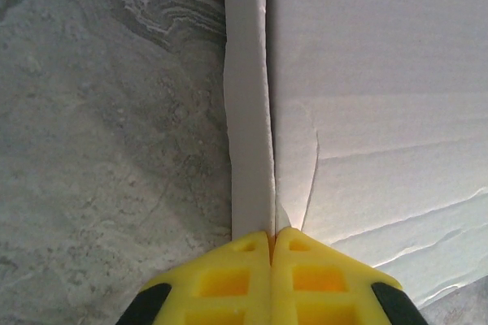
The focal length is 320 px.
**Question:** In the gripper frame, how far must I translate up or down so I'm aligned with the cardboard seen at column 394, row 42?
**Answer:** up by 0.046 m

**Question:** how far ahead of the gripper tips is the cardboard seen at column 394, row 42 along its axis
**Answer:** 0.079 m

**Question:** Is the cardboard seen at column 394, row 42 left or right of the robot hand?
**Answer:** right

